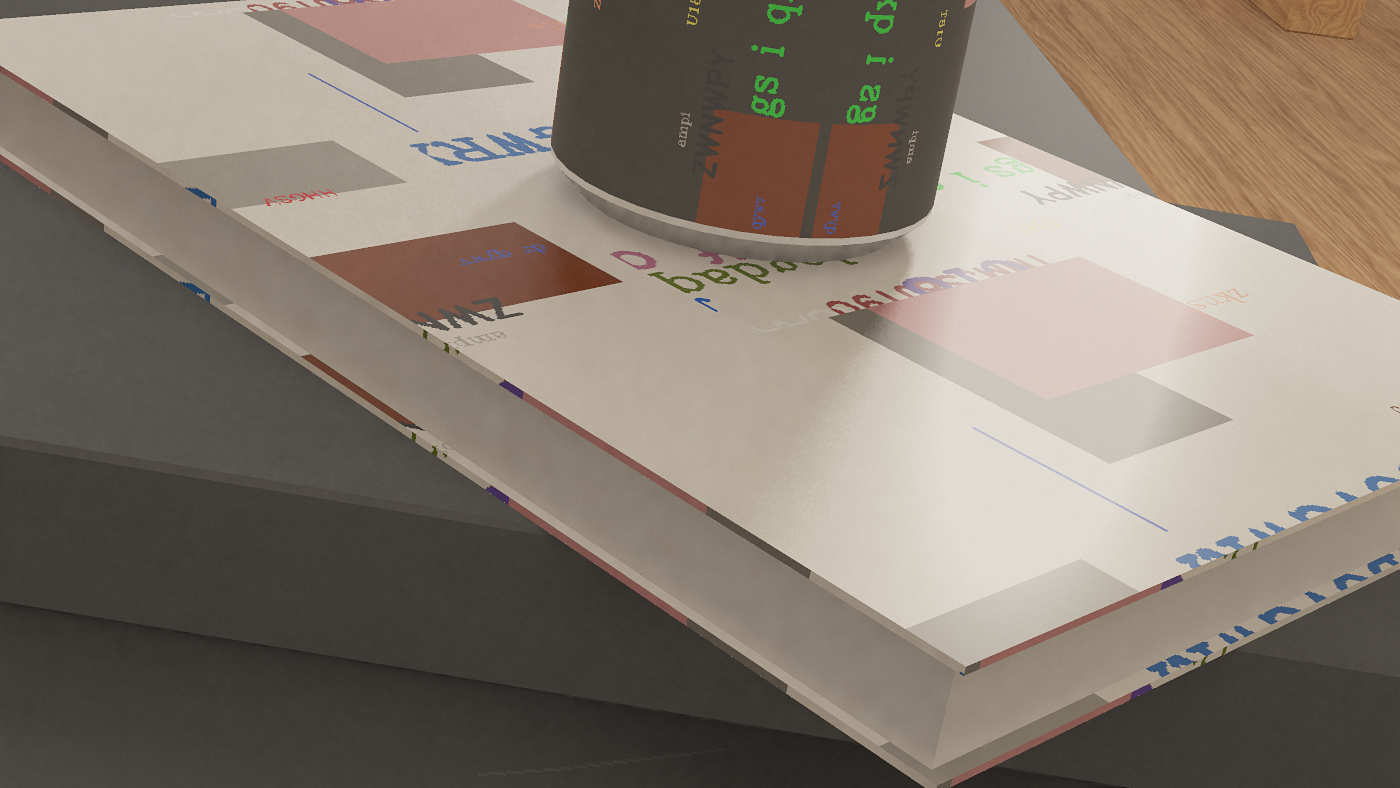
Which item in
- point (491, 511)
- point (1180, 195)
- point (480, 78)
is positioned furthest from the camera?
point (1180, 195)

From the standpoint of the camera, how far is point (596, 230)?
0.925 feet

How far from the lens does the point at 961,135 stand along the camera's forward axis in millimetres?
346

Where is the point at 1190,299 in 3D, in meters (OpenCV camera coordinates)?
(0.066, -0.013, 0.293)

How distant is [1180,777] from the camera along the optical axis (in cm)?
24.4

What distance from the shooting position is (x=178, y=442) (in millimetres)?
241

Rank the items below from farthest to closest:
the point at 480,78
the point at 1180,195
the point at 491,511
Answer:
the point at 1180,195 > the point at 480,78 > the point at 491,511

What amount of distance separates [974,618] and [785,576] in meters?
0.02

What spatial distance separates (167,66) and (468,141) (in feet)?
0.15

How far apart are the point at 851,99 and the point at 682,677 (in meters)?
0.08

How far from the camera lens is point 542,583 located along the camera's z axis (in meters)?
0.24

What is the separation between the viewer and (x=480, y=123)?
0.31 metres

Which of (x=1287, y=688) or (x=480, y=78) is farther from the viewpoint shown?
(x=480, y=78)

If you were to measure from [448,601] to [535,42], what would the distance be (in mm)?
141

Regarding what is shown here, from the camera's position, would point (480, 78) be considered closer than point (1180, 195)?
Yes

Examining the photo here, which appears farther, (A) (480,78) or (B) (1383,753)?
(A) (480,78)

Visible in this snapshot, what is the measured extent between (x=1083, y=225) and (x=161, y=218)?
12.9 centimetres

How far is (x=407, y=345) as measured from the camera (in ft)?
0.82

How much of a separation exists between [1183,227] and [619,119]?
9.3 centimetres

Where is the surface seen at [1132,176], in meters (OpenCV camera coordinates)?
(0.091, -0.046, 0.461)

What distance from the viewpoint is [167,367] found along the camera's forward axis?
10.16 inches

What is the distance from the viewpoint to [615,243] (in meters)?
0.28

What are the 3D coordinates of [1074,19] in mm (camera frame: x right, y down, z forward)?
(571, -571, 3329)
